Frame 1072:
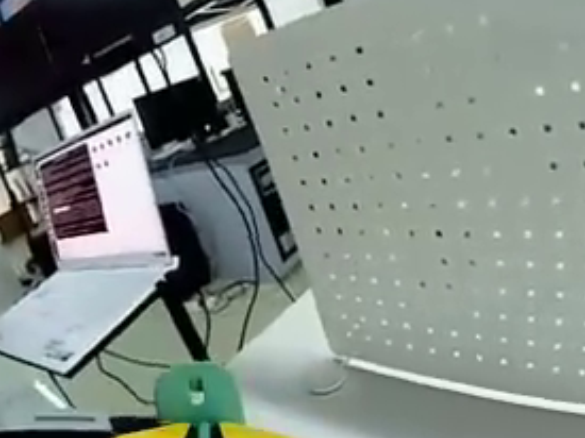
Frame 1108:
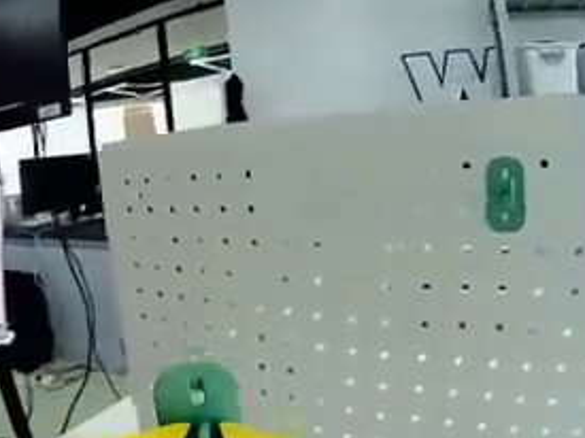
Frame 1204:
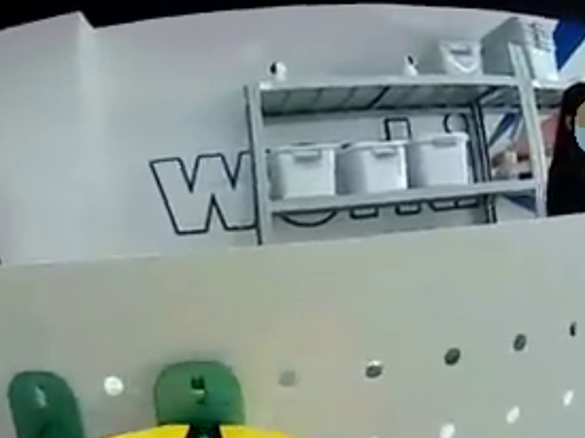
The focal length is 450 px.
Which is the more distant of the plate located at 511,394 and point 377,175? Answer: point 377,175
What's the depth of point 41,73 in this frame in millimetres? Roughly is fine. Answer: around 2307 millimeters
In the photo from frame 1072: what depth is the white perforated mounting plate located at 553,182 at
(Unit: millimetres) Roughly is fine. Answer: around 277 millimeters
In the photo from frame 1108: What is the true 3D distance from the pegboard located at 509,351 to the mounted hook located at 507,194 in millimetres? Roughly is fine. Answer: around 102 millimeters
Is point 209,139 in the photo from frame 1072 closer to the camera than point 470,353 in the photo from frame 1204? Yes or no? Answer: no
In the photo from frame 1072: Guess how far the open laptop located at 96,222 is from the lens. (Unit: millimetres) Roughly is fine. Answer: around 734 millimeters
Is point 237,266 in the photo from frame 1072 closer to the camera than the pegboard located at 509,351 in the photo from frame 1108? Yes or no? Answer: no
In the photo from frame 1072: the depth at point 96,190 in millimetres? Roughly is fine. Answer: around 714 millimeters
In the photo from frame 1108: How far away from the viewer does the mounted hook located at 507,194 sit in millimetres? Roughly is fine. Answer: around 254 millimeters
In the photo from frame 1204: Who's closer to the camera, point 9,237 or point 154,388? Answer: point 154,388
